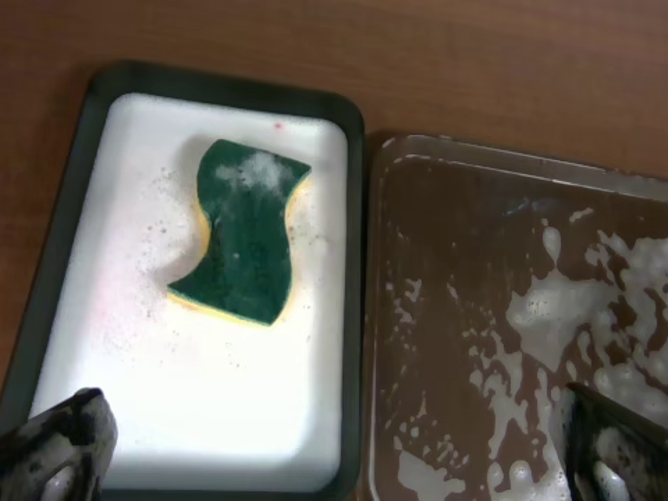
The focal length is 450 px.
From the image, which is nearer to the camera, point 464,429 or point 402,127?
point 464,429

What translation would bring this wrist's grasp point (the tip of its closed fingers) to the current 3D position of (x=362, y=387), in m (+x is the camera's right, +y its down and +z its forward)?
(0.019, 0.057, 0.204)

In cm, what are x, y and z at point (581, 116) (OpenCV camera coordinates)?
(24.3, -13.2, 44.1)

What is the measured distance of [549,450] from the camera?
1.019ft

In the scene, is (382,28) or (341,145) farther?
(382,28)

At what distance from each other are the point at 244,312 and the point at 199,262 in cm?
4.4

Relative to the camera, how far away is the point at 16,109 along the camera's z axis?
32.7cm

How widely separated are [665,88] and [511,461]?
438 millimetres

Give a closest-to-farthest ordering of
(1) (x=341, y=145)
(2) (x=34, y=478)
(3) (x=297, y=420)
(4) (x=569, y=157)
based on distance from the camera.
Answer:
(2) (x=34, y=478) < (3) (x=297, y=420) < (1) (x=341, y=145) < (4) (x=569, y=157)

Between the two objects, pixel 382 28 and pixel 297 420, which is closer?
pixel 297 420

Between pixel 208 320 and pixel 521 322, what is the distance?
9.02 inches

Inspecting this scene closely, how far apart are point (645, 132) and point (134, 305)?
495 mm

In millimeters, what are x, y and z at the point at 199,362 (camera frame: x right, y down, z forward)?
(-83, 69, 280)

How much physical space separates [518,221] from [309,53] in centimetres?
23.3

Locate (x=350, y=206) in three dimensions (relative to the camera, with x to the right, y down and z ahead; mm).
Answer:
(12, -32, 334)

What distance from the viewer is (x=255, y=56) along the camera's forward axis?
0.388 metres

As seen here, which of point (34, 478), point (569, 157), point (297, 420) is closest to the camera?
point (34, 478)

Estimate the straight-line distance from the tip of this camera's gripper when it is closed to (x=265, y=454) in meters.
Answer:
0.199

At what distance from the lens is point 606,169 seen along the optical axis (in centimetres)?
39.9

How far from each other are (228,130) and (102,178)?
9.5 cm

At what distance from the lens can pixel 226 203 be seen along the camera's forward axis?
29.3 centimetres

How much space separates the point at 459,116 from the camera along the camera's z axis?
16.12 inches

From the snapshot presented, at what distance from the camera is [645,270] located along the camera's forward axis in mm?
382

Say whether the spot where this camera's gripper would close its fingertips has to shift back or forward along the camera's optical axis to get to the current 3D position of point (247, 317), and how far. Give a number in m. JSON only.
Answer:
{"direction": "forward", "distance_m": 0.179}

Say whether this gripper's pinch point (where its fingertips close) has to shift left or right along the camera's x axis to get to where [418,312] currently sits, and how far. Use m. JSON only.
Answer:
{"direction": "right", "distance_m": 0.062}

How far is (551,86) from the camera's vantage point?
17.64 inches

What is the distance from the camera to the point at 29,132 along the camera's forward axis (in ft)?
1.057
